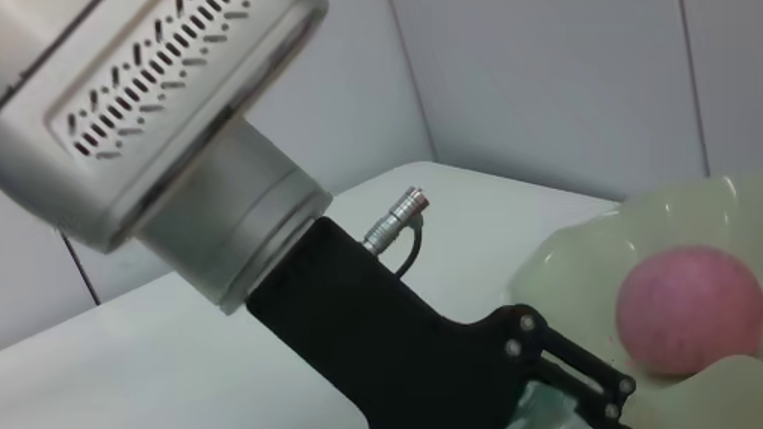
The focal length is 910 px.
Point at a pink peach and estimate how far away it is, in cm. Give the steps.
Pixel: (691, 308)
Edges: (619, 332), (759, 285)
Size in the image = √((759 − 619)² + (332 − 285)²) = 148 px
True size ≈ 6.5 cm
Depth = focal length × true size / size in the image = 910 × 6.5 / 148 = 40.0 cm
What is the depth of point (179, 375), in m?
0.637
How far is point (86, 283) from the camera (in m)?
0.830
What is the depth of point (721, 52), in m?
0.525
